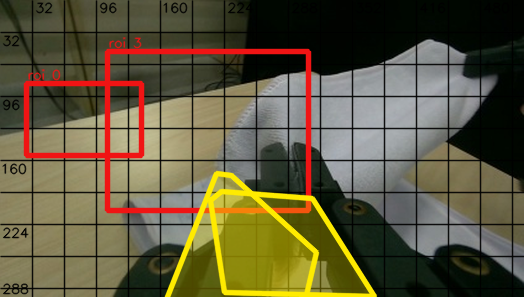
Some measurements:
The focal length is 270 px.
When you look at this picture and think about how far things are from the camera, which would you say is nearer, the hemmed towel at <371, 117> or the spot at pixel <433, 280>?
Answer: spot at pixel <433, 280>
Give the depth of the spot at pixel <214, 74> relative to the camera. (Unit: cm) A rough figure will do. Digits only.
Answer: 212
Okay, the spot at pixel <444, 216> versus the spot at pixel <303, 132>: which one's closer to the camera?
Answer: spot at pixel <303, 132>
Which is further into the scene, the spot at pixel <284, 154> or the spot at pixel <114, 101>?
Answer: spot at pixel <114, 101>
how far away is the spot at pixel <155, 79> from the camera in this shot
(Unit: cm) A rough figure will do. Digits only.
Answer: 186
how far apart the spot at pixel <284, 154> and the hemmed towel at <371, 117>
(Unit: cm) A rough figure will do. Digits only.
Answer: 11
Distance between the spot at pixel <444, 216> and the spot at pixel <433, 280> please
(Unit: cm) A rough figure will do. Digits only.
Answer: 41
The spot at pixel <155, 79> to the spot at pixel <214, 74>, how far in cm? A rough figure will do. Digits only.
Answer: 46
